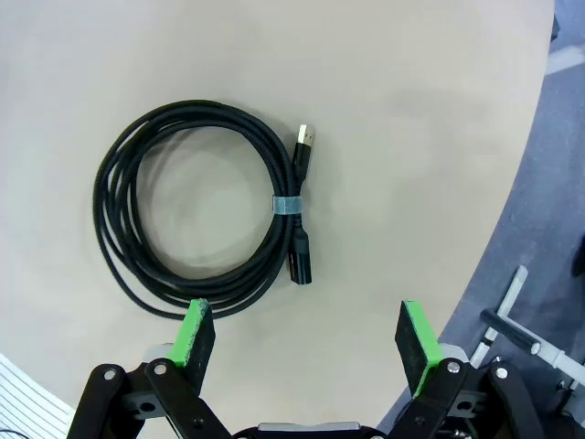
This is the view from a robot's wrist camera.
Estimate depth: the point at (51, 142). Roughly is fine.
Answer: About 202 mm.
For this image, determine the depth of the point at (188, 370). Roughly is fine.
Answer: That's 102 mm.
the camera and the point at (377, 63) more than 130 mm apart? (yes/no)
Answer: yes
the point at (380, 231) further than 100 mm from cam
(yes/no)
Answer: yes
